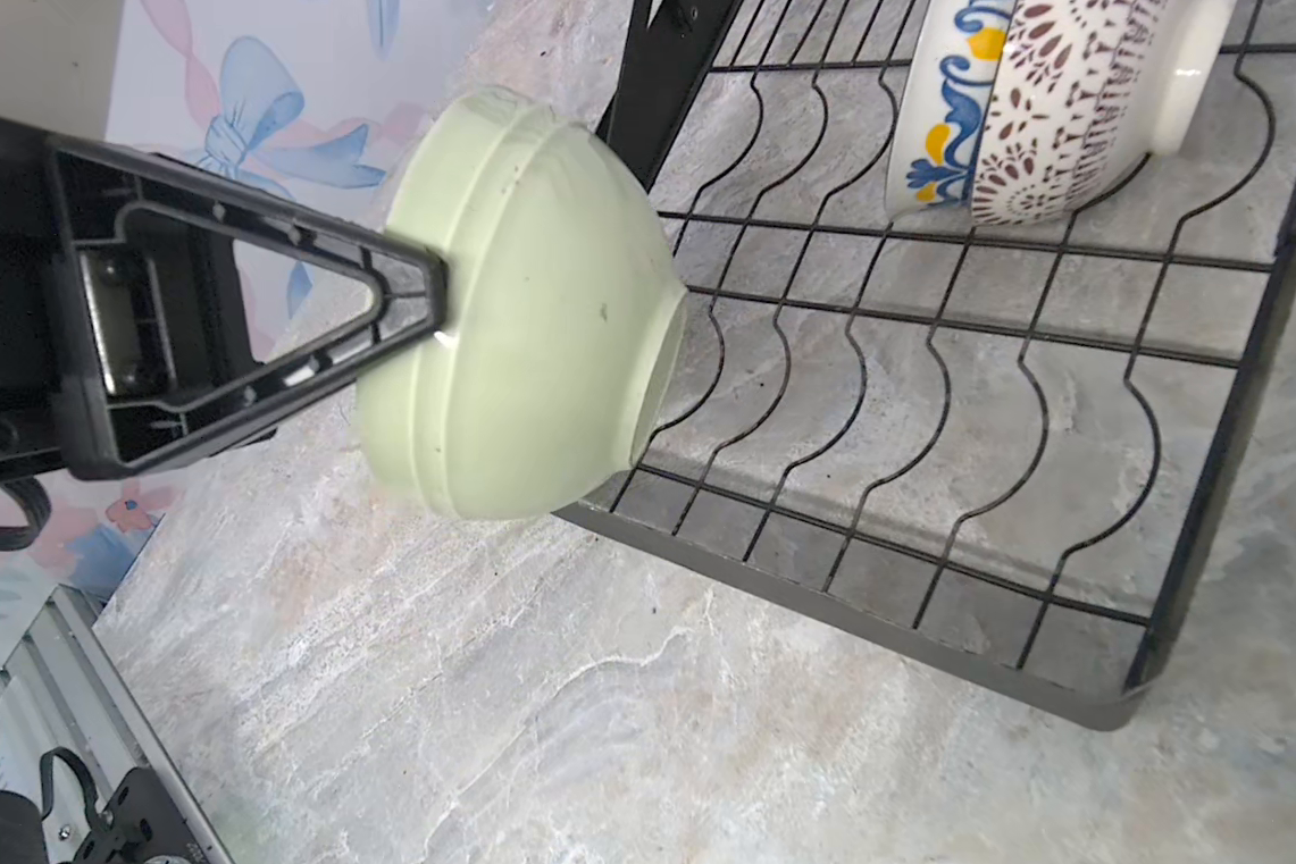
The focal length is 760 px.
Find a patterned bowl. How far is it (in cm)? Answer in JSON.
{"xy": [1117, 30], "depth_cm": 24.9}
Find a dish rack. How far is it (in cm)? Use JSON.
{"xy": [958, 418], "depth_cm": 31.6}
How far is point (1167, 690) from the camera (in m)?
0.26
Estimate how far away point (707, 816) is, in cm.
31.4
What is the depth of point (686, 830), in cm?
31.6
